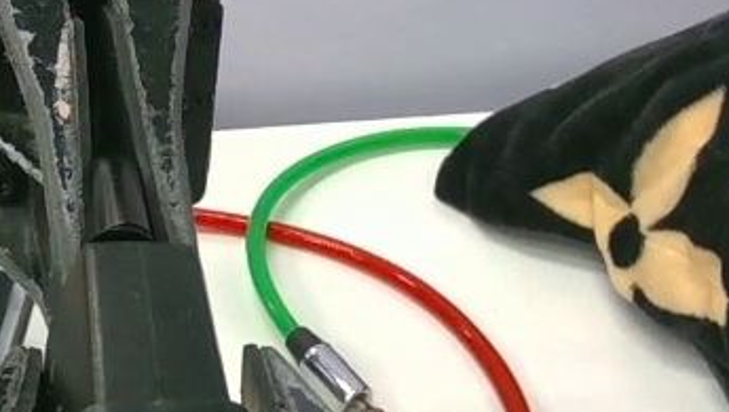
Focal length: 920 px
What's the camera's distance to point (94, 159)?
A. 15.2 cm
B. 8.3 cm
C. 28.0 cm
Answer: A. 15.2 cm
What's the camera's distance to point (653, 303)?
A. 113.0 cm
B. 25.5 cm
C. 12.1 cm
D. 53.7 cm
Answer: D. 53.7 cm
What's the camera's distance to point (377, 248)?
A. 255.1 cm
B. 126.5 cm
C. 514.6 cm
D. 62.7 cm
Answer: D. 62.7 cm
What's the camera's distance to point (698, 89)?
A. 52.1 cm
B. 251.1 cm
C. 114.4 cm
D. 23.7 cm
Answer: A. 52.1 cm
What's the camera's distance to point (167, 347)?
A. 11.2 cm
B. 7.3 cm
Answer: A. 11.2 cm
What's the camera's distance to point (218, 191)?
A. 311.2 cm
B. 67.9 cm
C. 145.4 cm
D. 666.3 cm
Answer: B. 67.9 cm
